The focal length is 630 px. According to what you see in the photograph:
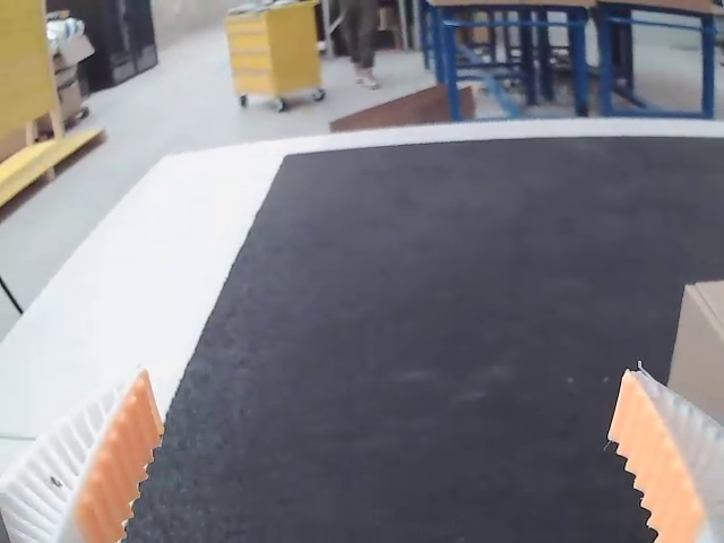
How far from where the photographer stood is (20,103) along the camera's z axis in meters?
4.167

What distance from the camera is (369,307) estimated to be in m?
0.530

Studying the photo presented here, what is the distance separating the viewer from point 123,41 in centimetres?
667.0

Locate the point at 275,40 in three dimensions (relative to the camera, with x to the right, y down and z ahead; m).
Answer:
(-0.968, -2.043, 4.834)

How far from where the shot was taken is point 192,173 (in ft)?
3.074

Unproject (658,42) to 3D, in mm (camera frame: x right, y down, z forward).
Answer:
(3387, -3031, 6639)

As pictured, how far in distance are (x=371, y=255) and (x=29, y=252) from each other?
2910 millimetres

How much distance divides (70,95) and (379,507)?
669.2cm

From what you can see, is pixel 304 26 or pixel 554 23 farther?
pixel 304 26

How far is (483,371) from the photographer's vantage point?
0.439 m

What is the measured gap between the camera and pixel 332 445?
1.262 feet

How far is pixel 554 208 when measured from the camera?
68.7cm

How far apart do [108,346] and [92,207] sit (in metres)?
3.228

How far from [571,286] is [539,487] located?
239 mm

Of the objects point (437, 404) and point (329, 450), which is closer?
point (329, 450)

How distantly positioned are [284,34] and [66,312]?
4.819 m

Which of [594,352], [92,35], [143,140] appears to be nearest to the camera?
[594,352]

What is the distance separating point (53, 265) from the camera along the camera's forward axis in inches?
103.54

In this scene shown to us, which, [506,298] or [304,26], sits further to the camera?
[304,26]

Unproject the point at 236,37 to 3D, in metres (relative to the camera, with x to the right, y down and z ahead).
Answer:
(-1.373, -2.192, 5.057)

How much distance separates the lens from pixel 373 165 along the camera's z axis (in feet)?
2.833

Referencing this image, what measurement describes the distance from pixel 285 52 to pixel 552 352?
5.018 m

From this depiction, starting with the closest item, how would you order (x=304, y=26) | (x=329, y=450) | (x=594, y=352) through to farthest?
1. (x=329, y=450)
2. (x=594, y=352)
3. (x=304, y=26)
